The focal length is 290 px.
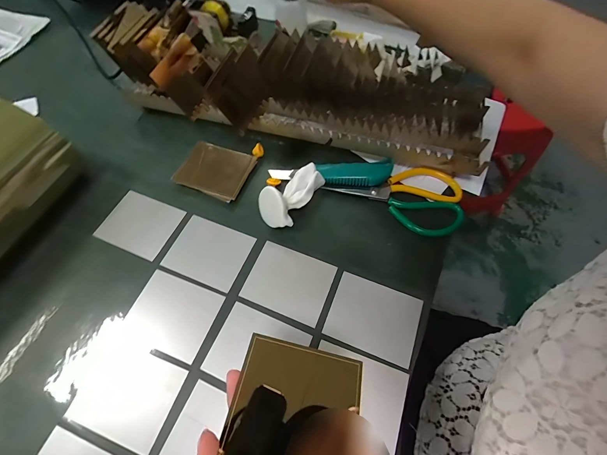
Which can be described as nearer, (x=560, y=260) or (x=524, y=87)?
(x=524, y=87)

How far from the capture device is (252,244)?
388mm

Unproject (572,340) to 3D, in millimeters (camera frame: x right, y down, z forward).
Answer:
(187, 79, 204)

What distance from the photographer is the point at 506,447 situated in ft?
0.72

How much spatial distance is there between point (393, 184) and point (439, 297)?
85.2 cm

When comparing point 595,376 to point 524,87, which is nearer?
point 595,376

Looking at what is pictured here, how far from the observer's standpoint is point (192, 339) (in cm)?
33.4

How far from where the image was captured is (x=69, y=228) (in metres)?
0.40

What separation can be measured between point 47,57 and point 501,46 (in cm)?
74.3

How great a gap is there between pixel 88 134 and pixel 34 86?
6.64 inches

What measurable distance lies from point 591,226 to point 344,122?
1.34 meters

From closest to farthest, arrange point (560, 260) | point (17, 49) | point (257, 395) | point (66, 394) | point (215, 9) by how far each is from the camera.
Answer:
point (66, 394)
point (257, 395)
point (215, 9)
point (17, 49)
point (560, 260)

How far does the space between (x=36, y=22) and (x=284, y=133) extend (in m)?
0.62

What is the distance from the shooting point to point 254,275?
37.0 cm

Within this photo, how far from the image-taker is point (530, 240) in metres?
1.16

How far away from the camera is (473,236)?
1.14m

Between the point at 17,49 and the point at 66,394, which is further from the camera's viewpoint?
the point at 17,49

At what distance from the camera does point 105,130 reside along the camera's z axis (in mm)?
486

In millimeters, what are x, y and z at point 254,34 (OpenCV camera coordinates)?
(-89, -351, 531)

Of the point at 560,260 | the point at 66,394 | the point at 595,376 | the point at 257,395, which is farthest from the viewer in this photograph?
the point at 560,260

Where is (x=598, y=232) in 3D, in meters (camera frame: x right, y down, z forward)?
(1.168, 0.019, 1.160)

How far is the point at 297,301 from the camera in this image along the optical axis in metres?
0.35

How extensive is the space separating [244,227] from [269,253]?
52mm
